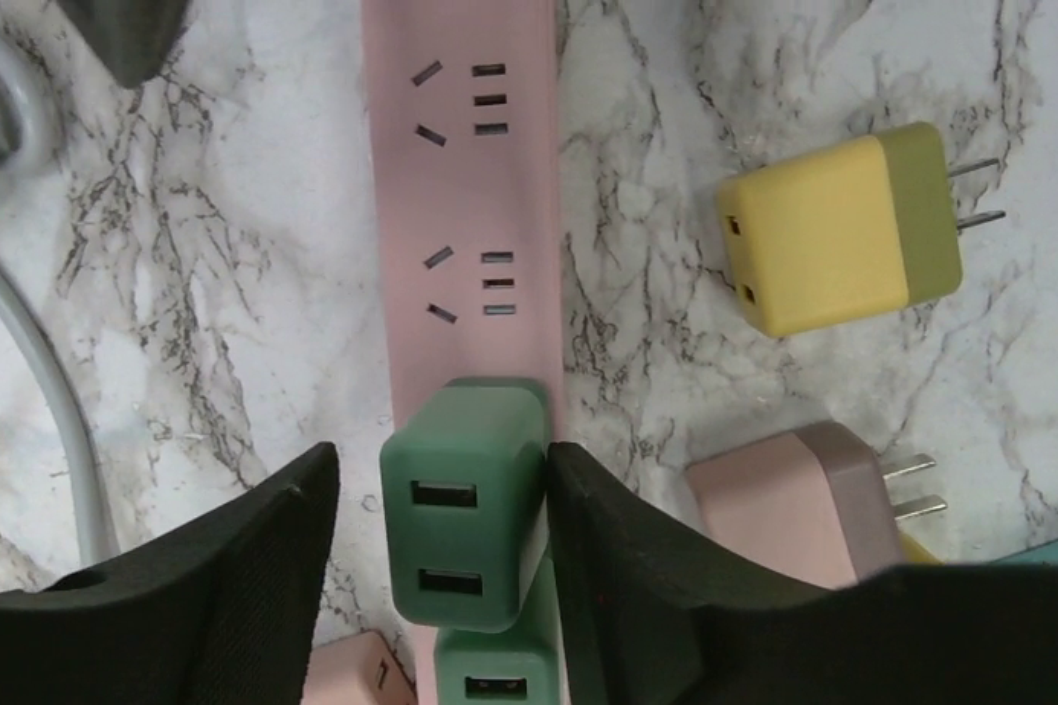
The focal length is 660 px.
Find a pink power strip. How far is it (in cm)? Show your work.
Position in the image: (461, 64)
Edges: (379, 220), (557, 216)
Apparent size = √((557 - 379)² + (220 - 216)²) = 178 px
Physical size ≈ 4.3 cm
Depth = focal length × physical size / apparent size = 660 × 4.3 / 178 = 15.9 cm
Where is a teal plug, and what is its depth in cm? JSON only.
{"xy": [461, 458], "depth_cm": 11.7}
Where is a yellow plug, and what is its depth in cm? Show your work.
Position in the image: (838, 225)
Edges: (845, 144), (887, 309)
Apparent size = √((887 - 845)² + (309 - 144)²) = 170 px
Physical size ≈ 3.9 cm
Depth = focal length × physical size / apparent size = 660 × 3.9 / 170 = 15.1 cm
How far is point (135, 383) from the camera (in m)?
0.21
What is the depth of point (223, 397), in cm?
20.6
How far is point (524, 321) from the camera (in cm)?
16.2
